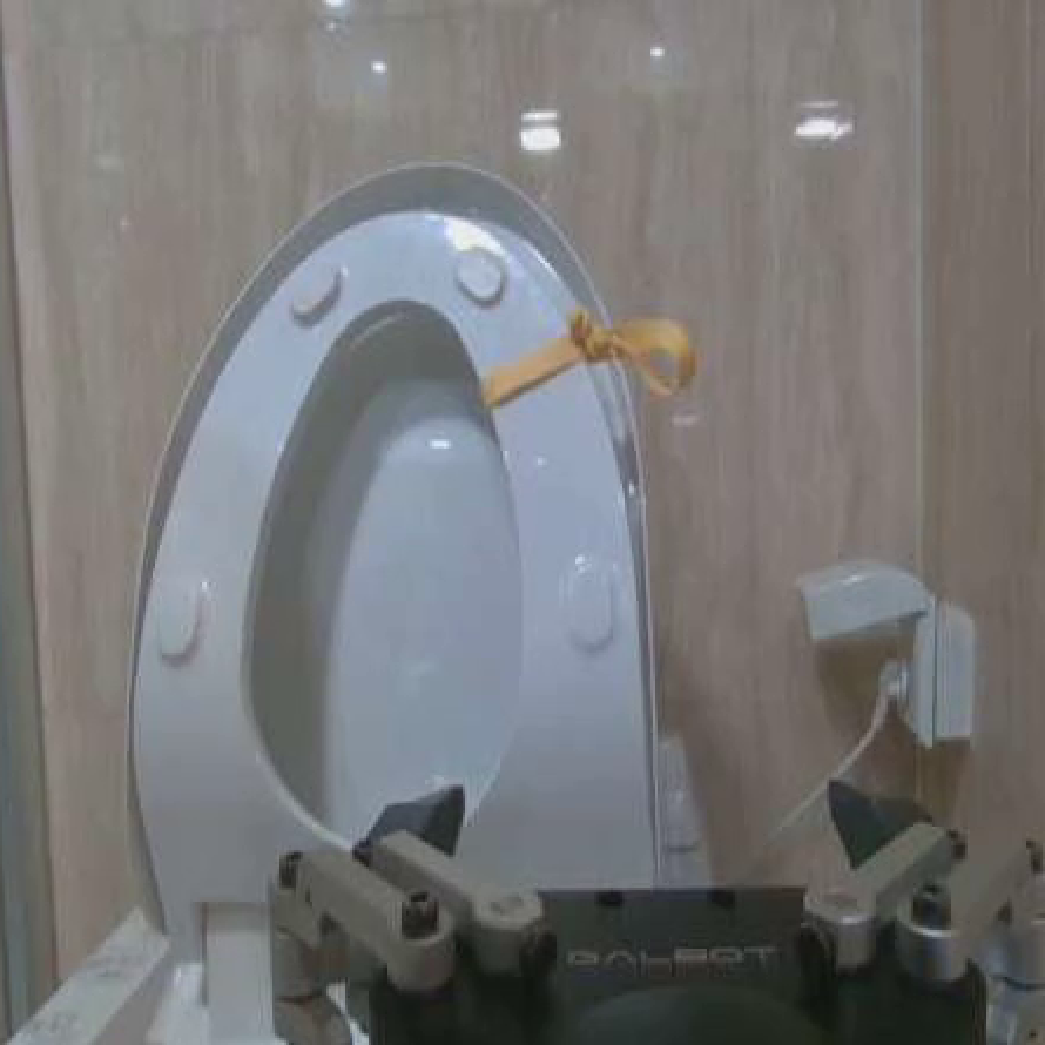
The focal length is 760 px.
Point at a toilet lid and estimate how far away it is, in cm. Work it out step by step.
Position in the image: (390, 592)
Endpoints: (145, 564), (641, 531)
Span in pixels = sqrt((641 - 145)^2 + (564 - 531)^2) = 497 px
Actual span: about 33.9 cm
Depth = focal length * actual span / span in pixels = 760 * 33.9 / 497 = 51.8 cm
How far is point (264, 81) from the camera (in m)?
0.857
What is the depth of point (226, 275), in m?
0.861
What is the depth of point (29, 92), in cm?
88.2
